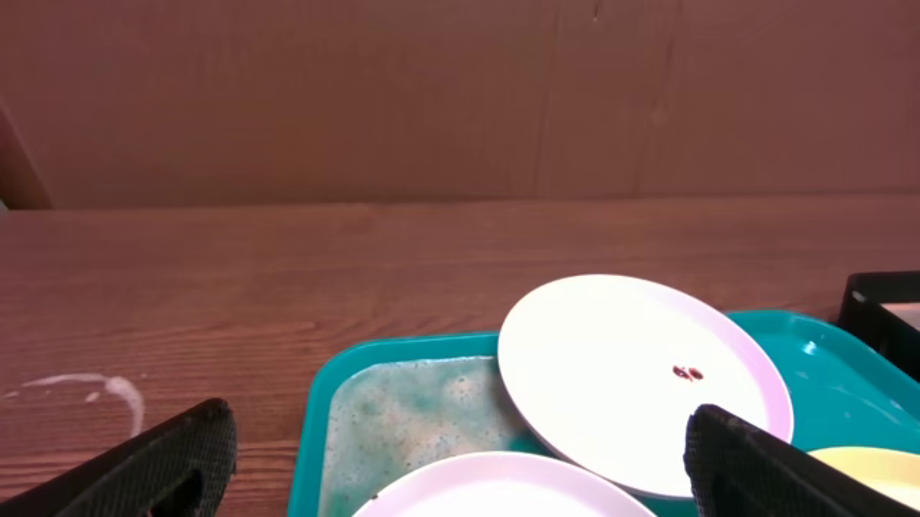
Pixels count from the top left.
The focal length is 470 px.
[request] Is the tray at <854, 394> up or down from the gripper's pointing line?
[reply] down
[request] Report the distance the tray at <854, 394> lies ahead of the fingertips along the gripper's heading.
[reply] 18.4 centimeters
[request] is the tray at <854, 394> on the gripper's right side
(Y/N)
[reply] Y
